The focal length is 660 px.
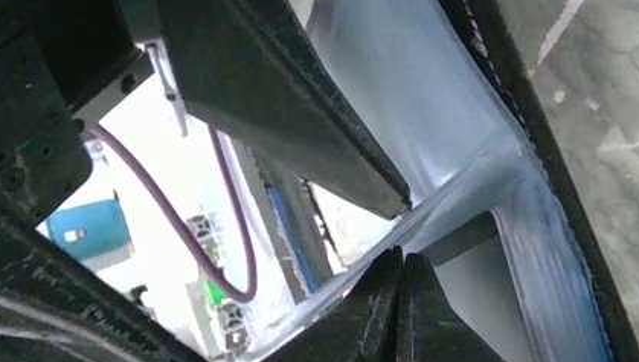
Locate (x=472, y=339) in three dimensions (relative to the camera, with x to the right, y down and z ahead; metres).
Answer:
(0.021, 0.022, 0.088)

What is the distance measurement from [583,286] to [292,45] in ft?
0.279

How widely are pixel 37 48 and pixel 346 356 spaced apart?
0.111m

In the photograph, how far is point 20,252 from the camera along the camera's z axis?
124 mm

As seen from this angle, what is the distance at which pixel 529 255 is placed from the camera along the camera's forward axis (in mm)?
132

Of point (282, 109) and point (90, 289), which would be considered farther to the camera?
point (282, 109)

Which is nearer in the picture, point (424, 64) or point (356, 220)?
point (424, 64)

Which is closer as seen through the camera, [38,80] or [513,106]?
[513,106]

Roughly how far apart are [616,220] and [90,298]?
9.7 cm

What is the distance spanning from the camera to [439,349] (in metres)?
0.086

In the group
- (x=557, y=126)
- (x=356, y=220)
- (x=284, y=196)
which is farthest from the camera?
(x=284, y=196)

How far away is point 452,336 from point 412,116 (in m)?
0.079

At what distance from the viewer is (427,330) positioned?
9.2 cm

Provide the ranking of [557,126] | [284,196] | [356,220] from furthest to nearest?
[284,196], [356,220], [557,126]

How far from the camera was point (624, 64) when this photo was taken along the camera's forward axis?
0.100 metres

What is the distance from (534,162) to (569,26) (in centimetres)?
3.0

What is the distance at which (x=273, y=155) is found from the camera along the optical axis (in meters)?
0.188

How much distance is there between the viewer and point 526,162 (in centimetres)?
12.9

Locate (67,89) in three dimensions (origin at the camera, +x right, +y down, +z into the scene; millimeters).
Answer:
(-62, -23, 177)

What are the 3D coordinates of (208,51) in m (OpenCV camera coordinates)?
(-0.027, -0.032, 0.170)

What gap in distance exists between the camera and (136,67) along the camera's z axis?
0.194 metres

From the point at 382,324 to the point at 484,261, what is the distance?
0.060 meters

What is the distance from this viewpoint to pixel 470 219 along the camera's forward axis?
5.86 inches
